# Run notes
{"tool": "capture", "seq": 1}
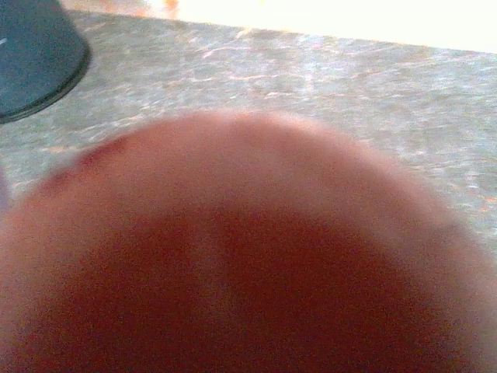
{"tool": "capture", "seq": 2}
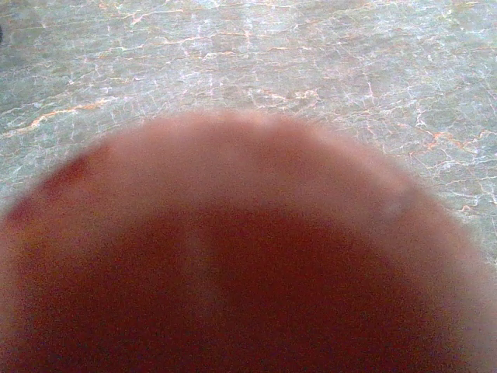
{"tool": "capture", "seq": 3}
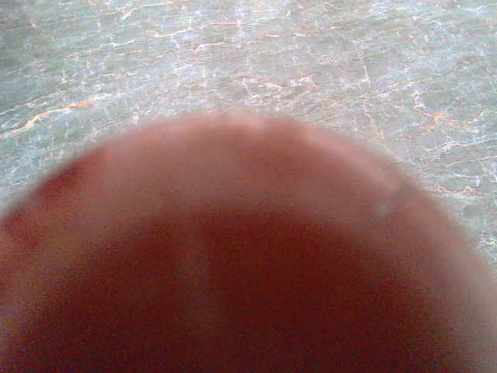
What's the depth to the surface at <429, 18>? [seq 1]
about 16.9in
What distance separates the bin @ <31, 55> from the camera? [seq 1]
about 15.5in
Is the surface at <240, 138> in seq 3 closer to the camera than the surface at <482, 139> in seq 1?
yes
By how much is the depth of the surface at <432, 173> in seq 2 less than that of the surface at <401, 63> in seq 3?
2.1in
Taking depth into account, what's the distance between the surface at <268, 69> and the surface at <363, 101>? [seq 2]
about 4.7in
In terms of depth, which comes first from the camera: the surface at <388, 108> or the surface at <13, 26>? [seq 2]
the surface at <388, 108>
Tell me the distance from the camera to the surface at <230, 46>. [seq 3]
about 14.9in
